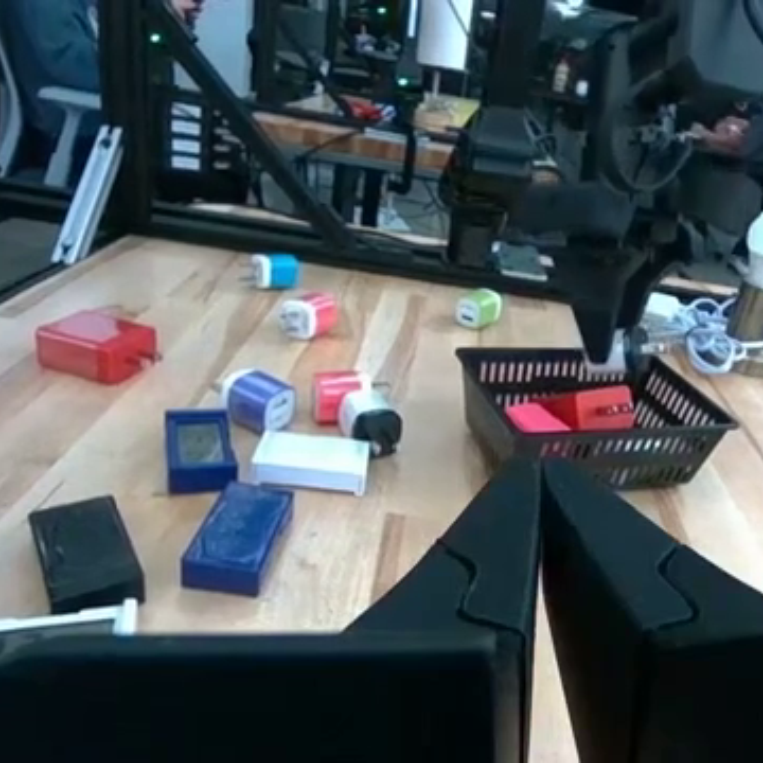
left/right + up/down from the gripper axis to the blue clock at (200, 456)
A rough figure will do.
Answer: It's 17 cm left and 11 cm down.
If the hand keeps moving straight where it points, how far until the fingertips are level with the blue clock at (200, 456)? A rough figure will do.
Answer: About 24 cm, forward only.
